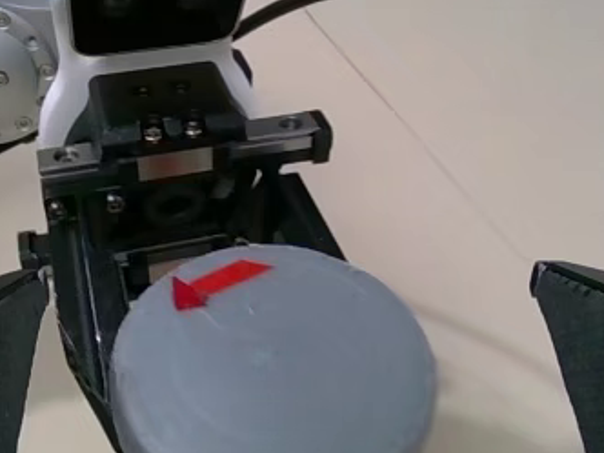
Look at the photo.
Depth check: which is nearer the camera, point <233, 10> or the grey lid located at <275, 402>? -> The grey lid located at <275, 402>
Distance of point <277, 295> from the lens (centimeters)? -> 10.9 cm
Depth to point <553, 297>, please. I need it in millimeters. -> 102 mm
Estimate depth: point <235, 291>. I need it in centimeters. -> 10.9 cm
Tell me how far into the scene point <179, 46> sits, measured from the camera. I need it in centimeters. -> 18.2 cm
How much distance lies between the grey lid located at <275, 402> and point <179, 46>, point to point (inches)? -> 4.5 in
